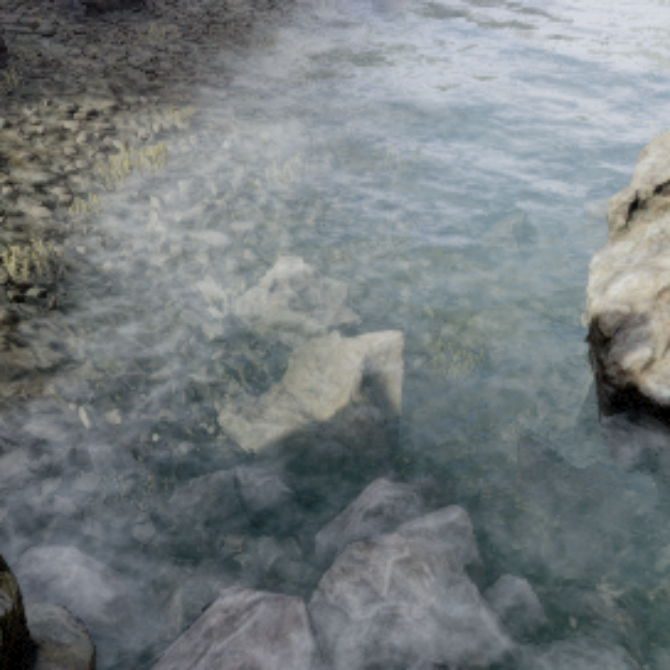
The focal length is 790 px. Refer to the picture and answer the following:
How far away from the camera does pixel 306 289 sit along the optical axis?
6.99 meters

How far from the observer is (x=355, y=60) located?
41.0 ft

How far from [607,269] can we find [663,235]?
474mm

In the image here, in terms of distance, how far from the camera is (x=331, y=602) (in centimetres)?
409

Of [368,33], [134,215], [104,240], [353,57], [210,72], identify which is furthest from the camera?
[368,33]

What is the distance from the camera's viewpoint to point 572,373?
279 inches

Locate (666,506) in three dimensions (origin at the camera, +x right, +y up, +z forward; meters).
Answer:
(2.47, -1.28, 5.55)

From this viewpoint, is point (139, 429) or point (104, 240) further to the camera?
point (104, 240)

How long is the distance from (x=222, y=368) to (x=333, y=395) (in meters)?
1.00

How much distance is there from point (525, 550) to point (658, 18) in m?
16.8

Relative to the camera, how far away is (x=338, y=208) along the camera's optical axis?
8.69m

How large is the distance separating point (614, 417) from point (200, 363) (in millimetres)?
3213

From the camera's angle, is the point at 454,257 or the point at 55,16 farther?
the point at 55,16

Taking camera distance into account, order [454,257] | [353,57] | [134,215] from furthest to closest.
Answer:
[353,57]
[454,257]
[134,215]

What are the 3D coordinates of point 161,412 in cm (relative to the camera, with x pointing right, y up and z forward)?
(-124, -59, 589)

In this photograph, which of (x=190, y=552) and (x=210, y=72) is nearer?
(x=190, y=552)

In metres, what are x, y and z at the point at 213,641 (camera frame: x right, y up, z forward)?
(-0.59, -1.54, 3.90)

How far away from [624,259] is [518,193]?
405 cm

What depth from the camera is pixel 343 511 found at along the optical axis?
496 centimetres

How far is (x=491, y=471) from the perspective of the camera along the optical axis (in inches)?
232

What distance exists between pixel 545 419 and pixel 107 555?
3.48m

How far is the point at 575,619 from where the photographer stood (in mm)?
4820

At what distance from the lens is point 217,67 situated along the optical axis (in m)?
10.9
